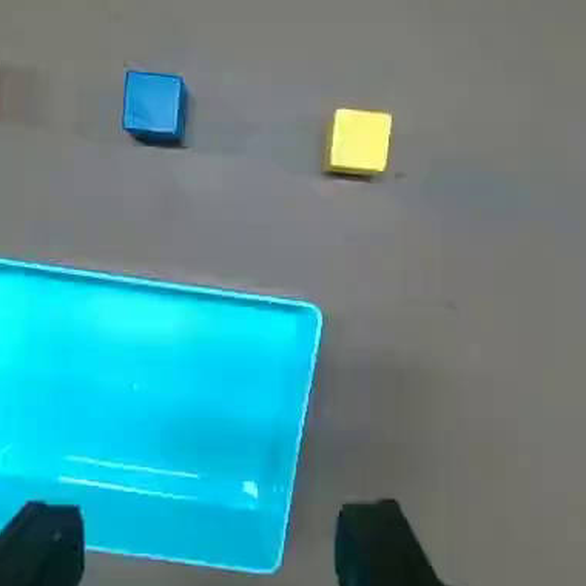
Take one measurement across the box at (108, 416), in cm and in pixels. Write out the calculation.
Physical size ≈ 25.0 cm
Edges: (90, 548), (128, 278)
Size in pixels = √((128 − 90)² + (548 − 278)²) = 273 px
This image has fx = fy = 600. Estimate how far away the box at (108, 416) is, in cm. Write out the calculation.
Depth = focal length × physical size ÷ size in pixels = 600 × 25.0 ÷ 273 = 54.9 cm
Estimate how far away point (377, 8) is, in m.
0.545
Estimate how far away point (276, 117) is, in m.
0.560
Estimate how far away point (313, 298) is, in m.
0.585
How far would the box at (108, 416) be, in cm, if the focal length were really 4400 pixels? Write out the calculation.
Depth = focal length × physical size ÷ size in pixels = 4400 × 25.0 ÷ 273 = 402.9 cm
